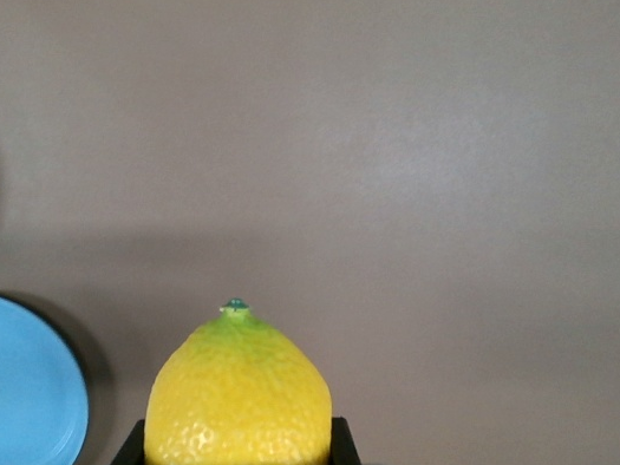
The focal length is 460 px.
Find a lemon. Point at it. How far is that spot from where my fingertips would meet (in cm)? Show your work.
Where the fingertips would meet: pixel (241, 436), depth ≈ 16.4 cm
Lemon: pixel (239, 414), depth ≈ 12.0 cm
Forward = object depth - fingertip depth = 12.0 - 16.4 = -4.4 cm
Right of the fingertips ≈ 0.2 cm
Down from the fingertips ≈ -2.1 cm
Straight-line distance = √(forward² + right² + down²) = √((-4.4)² + 0.2² + (-2.1)²) = 4.9 cm
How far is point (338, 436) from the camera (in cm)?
14.1
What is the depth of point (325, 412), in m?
0.135
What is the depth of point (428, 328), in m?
0.399
